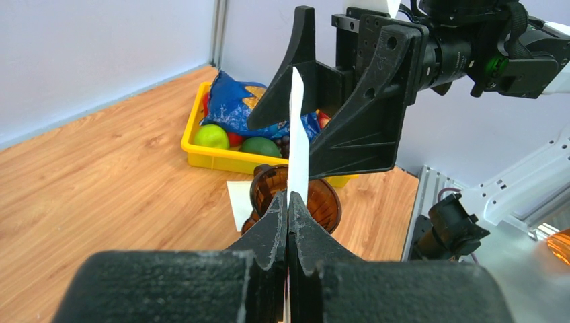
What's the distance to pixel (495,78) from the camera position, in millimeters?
That's 253 millimeters.
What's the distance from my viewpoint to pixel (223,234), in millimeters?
It's 502 millimeters away.
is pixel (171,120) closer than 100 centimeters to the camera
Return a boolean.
true
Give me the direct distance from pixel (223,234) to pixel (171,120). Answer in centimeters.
It comes to 32.3 centimeters.
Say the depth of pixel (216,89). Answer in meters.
The depth is 0.616 meters.
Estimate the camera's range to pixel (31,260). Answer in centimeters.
Somewhere near 39.4 centimeters.
